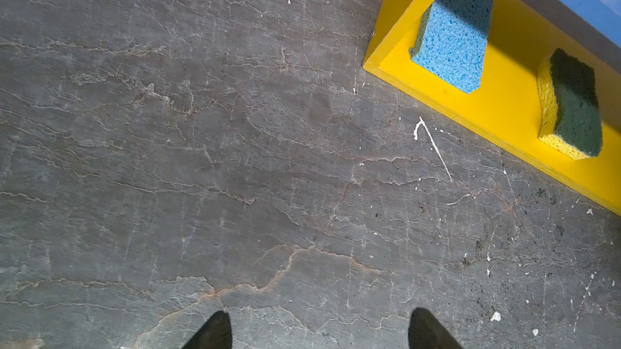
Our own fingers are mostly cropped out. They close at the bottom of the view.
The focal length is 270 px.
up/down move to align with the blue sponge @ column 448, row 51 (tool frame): Up by 2.6 in
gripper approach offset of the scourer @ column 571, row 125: 9.0 in
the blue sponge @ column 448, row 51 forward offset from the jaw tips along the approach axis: 9.4 in
